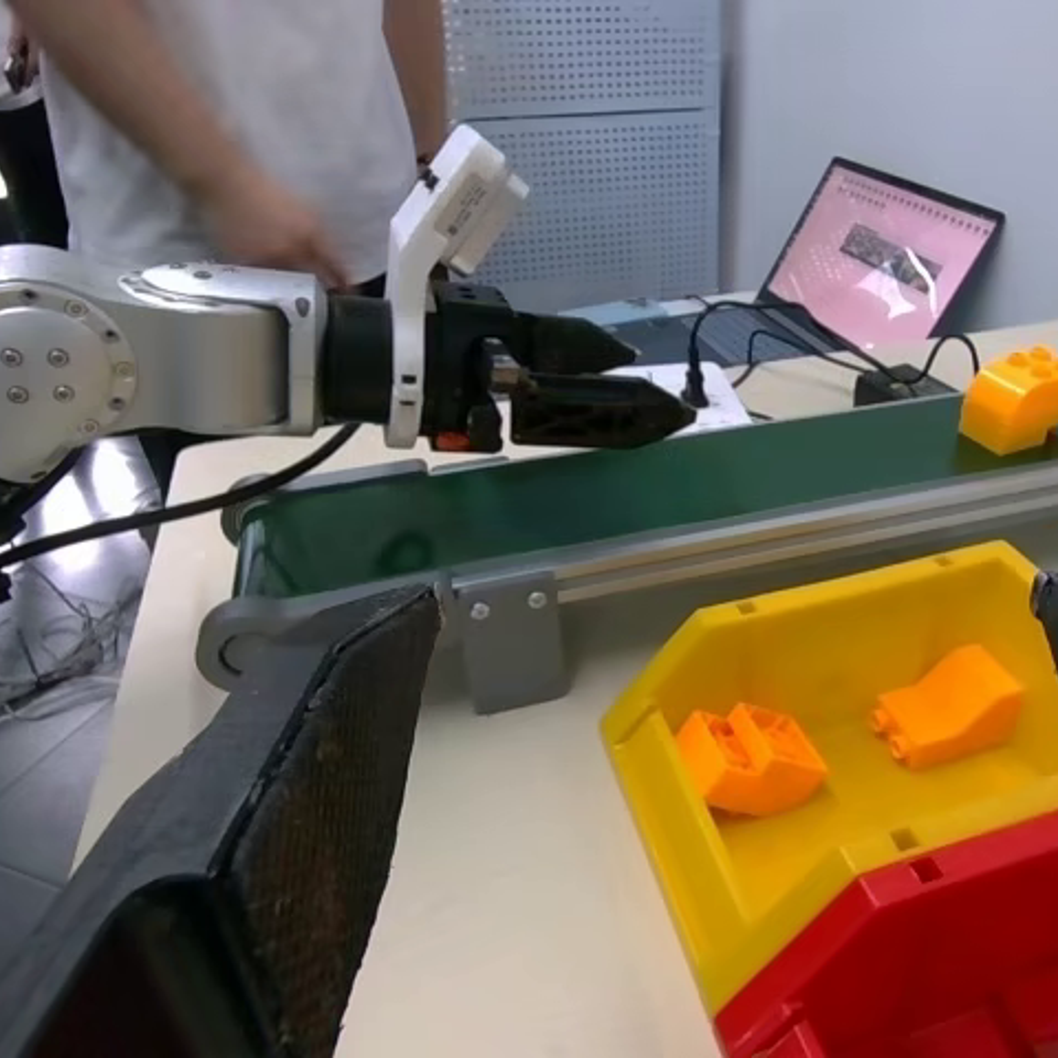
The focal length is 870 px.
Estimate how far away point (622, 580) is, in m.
0.365
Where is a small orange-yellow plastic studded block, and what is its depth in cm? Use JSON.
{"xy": [1023, 395], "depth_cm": 41.3}
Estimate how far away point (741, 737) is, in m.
0.324
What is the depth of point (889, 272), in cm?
100.6
